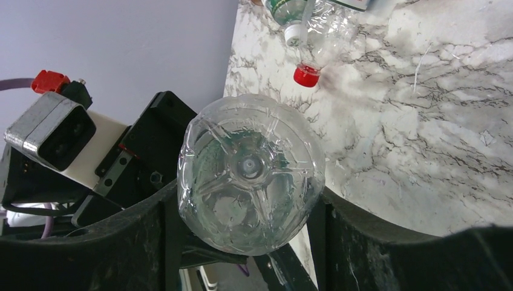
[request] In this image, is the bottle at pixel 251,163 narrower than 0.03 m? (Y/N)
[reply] N
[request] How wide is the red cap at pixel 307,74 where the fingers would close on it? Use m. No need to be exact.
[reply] 0.03
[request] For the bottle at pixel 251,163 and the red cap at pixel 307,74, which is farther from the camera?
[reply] red cap
